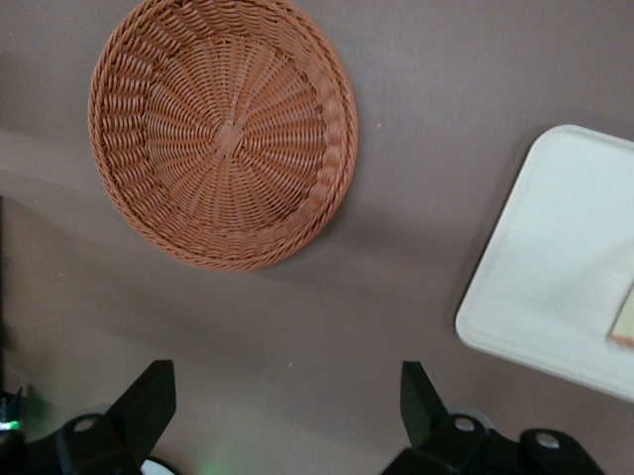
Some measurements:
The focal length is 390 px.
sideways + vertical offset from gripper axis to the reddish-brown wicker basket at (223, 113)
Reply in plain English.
The gripper should go 96 mm left and 152 mm up.
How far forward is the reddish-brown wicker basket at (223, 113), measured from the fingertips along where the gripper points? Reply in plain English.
About 302 mm along the axis.
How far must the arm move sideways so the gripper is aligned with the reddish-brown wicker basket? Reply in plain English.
My estimate is 96 mm left.
